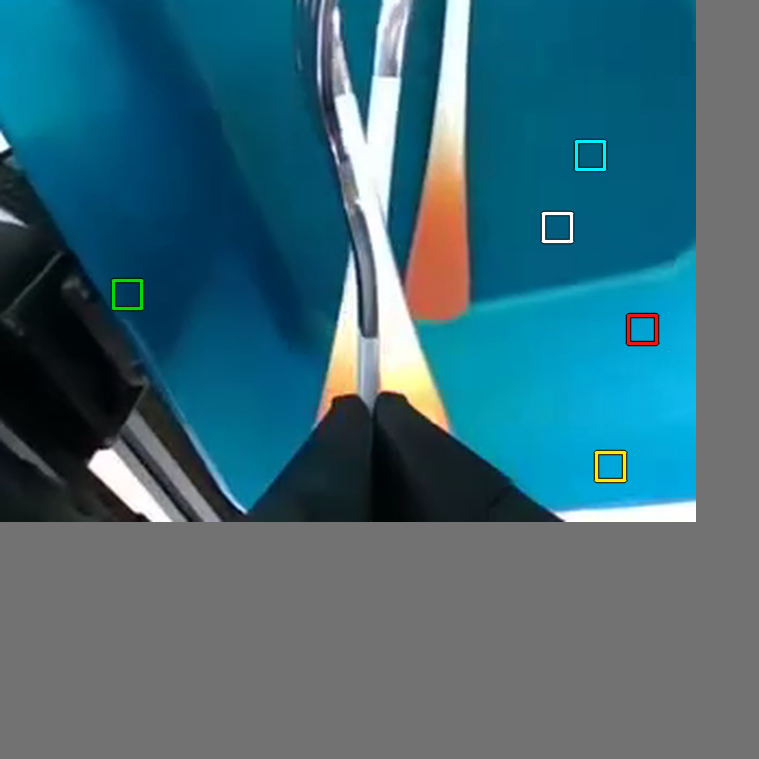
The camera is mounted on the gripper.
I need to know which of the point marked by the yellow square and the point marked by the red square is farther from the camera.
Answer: The point marked by the red square is the more distant one.
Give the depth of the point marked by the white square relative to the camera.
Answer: 0.186 meters, roughly.
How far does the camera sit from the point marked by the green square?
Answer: It's 0.130 meters away.
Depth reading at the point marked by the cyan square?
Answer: Around 0.174 meters.
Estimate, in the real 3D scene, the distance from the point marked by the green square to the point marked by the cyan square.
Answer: ~0.113 meters
